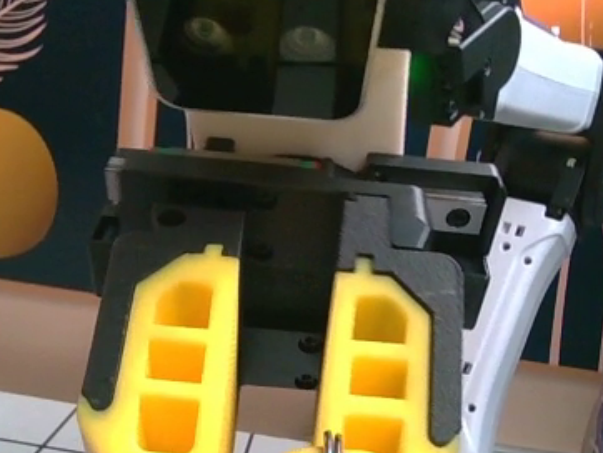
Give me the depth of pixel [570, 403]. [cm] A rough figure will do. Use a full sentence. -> Looking through the camera, pixel [570, 403] is about 76 cm away.
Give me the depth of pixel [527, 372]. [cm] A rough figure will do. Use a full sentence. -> Looking through the camera, pixel [527, 372] is about 76 cm away.
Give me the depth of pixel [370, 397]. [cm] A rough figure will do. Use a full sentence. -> Looking through the camera, pixel [370, 397] is about 12 cm away.
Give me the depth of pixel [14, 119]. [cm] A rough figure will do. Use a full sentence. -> Looking through the camera, pixel [14, 119] is about 77 cm away.
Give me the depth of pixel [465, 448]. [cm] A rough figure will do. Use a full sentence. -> Looking through the camera, pixel [465, 448] is about 42 cm away.
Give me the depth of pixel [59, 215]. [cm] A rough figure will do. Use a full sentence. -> Looking through the camera, pixel [59, 215] is about 79 cm away.
